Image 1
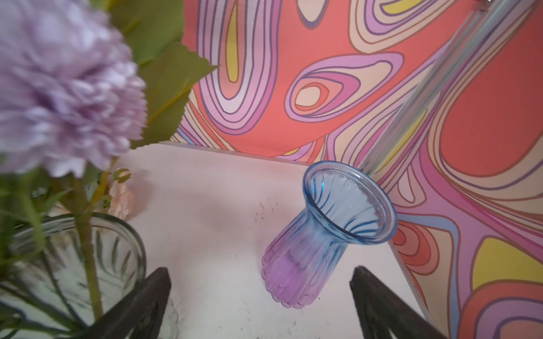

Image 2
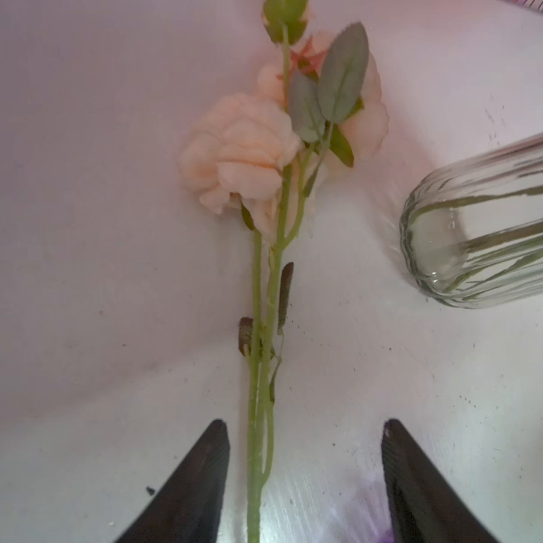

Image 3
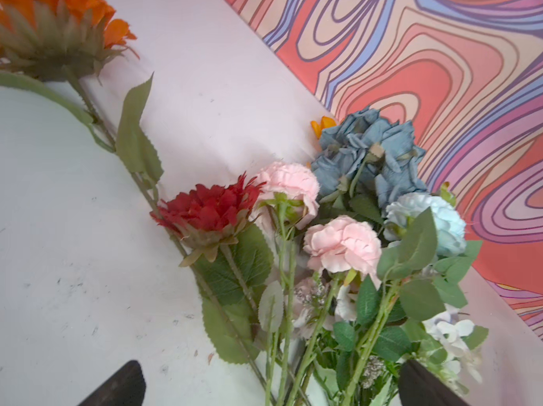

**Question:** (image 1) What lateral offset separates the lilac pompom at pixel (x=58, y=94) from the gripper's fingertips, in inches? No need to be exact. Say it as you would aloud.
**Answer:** Left: two inches

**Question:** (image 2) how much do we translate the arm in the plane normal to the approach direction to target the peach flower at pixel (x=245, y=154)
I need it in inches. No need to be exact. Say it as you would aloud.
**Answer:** Left: one inch, up: three inches

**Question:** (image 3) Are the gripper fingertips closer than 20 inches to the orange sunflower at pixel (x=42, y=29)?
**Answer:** Yes

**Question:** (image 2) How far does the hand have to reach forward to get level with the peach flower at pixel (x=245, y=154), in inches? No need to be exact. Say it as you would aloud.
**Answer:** Three inches

